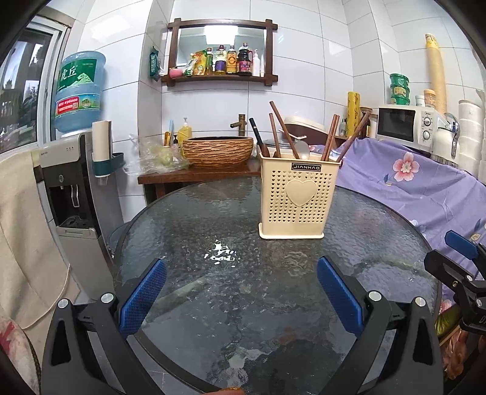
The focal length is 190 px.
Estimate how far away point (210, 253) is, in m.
0.31
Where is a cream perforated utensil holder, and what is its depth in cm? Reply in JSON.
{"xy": [297, 188], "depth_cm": 30.6}
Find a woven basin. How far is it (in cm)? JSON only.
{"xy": [201, 151], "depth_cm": 82.4}
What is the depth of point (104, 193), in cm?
69.8
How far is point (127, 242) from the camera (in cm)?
31.9
